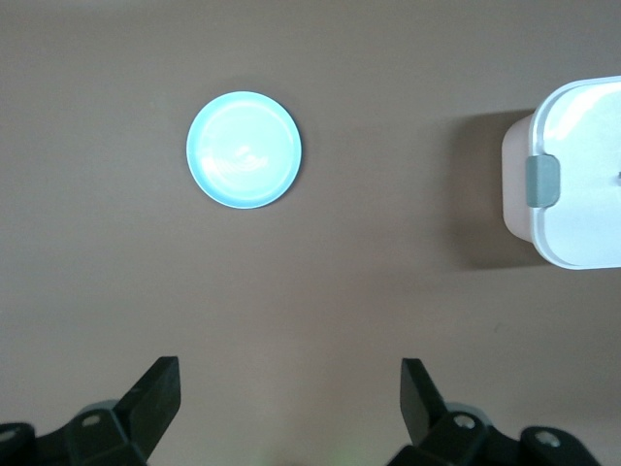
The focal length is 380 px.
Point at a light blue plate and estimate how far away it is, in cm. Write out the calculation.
Position in the image: (245, 145)
Opposite edges: (202, 108), (285, 191)
Span in pixels = sqrt((285 - 202)**2 + (191 - 108)**2) = 117 px
Physical span ~ 18.6 cm
Distance = focal length * physical span / span in pixels = 380 * 18.6 / 117 = 60.4 cm
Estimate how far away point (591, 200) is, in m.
0.47
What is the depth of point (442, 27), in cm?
59.2
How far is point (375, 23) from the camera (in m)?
0.59
